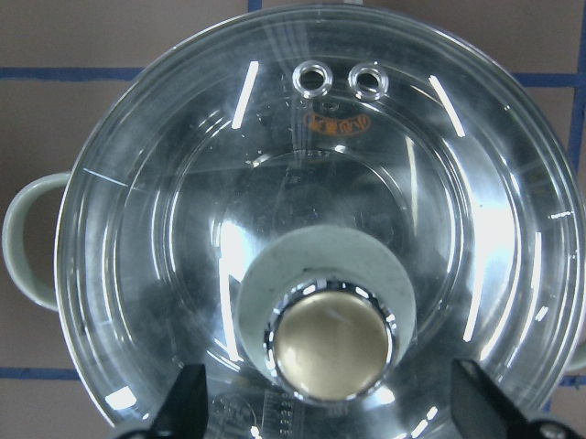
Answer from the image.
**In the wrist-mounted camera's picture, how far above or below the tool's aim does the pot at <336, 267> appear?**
About 4.2 cm up.

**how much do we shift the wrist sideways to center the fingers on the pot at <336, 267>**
From here, 0.3 cm to the right.

